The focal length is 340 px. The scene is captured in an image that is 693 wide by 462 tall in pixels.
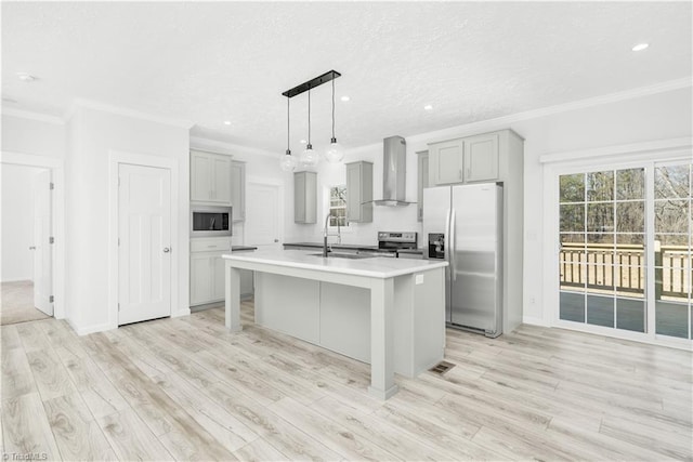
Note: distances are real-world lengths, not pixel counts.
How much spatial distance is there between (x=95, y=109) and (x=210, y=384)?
3.39m

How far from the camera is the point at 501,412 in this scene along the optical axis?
7.36 ft

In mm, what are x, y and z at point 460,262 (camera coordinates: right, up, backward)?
(1354, -372, -4070)

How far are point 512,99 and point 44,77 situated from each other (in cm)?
470

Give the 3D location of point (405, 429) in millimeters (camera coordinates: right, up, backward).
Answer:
(354, -1190, -2062)

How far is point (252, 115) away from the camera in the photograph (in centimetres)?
441

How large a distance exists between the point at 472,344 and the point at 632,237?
2.11m

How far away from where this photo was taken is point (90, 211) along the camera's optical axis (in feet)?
12.8

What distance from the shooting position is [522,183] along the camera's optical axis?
4.35 meters

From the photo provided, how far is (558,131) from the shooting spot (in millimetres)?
4066

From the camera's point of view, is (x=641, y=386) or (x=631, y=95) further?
(x=631, y=95)

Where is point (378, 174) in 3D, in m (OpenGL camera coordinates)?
(0.55, 0.97, -5.93)

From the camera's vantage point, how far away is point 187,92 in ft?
11.9

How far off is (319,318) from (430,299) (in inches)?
44.8

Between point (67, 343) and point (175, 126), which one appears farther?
point (175, 126)

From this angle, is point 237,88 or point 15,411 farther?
point 237,88

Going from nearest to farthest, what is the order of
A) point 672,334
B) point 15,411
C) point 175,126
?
point 15,411
point 672,334
point 175,126

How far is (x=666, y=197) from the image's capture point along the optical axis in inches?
140

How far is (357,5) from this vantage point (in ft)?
7.16

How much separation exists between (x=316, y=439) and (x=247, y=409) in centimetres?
58

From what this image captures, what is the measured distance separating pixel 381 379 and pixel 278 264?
136 centimetres

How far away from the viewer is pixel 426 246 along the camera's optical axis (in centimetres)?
433

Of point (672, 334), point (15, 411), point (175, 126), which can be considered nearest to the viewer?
point (15, 411)
